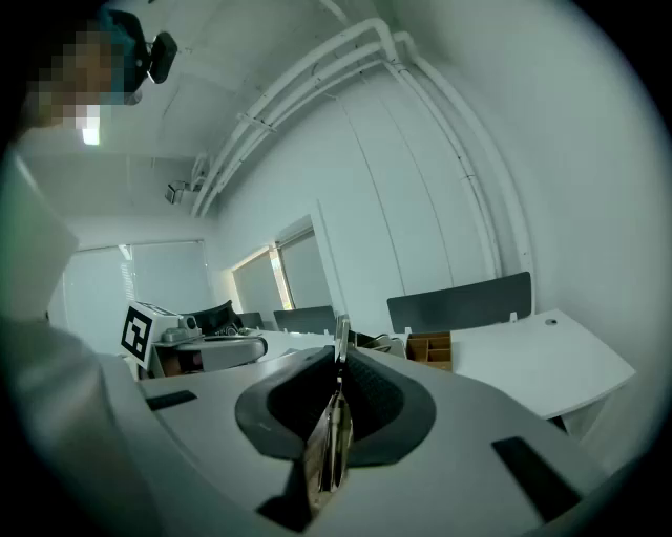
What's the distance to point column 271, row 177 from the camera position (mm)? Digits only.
1527
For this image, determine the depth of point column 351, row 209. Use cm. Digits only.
110.3
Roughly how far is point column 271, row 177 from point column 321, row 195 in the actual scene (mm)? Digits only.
786
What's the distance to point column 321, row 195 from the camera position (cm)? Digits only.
121.8
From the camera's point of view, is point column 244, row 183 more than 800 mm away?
Yep.
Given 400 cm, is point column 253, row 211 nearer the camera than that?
Yep.
